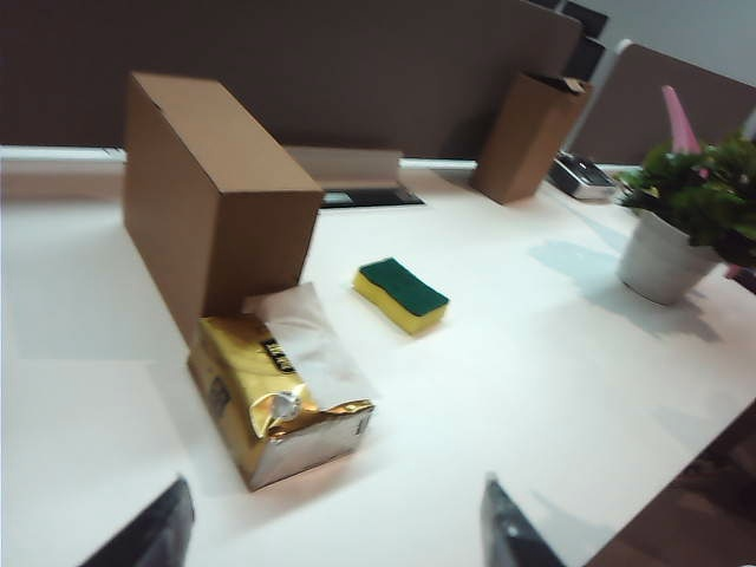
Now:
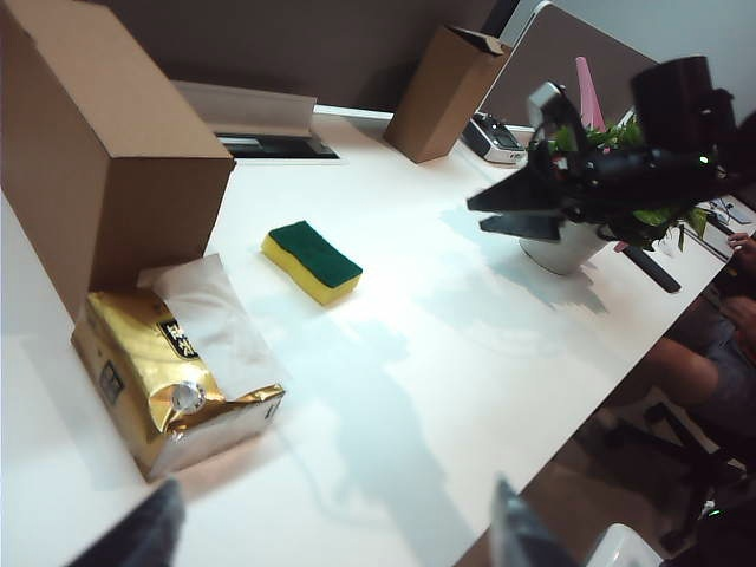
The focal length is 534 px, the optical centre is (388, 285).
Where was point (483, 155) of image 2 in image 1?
[572, 193]
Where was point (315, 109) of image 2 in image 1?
[401, 162]
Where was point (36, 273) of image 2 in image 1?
[159, 308]
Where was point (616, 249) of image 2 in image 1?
[726, 277]
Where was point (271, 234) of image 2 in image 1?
[360, 270]
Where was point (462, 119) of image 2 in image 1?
[546, 159]
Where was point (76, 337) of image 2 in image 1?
[190, 360]
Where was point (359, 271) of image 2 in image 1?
[445, 300]
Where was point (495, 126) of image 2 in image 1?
[583, 165]
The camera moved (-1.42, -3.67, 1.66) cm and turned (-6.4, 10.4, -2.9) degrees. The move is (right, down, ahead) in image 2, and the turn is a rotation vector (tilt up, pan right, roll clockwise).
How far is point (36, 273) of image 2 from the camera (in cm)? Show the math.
Match in image 1: (159, 308)
Lens distortion: small
Without the rotation = (159, 308) rotated by (6.4, -10.4, 2.9) degrees = (33, 232)
Disparity in y = 232 − 273 = -41 px
Pixels from centre = 232 − 285 = -53 px
Depth = (focal length × move down − pixels from centre × move ahead) ÷ disparity = (534 × (-3.67) − (-53) × 1.66) ÷ (-41) = (-1959.78 − (-87.98)) ÷ (-41) = -1871.8 ÷ (-41) = 45.7 cm
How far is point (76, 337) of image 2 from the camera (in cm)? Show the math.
Match in image 1: (190, 360)
Lens distortion: small
Without the rotation = (190, 360) rotated by (6.4, -10.4, 2.9) degrees = (70, 290)
Disparity in y = 290 − 337 = -47 px
Pixels from centre = 290 − 285 = 5 px
Depth = (focal length × move down − pixels from centre × move ahead) ÷ disparity = (534 × (-3.67) − 5 × 1.66) ÷ (-47) = (-1959.78 − 8.3) ÷ (-47) = -1968.08 ÷ (-47) = 41.9 cm
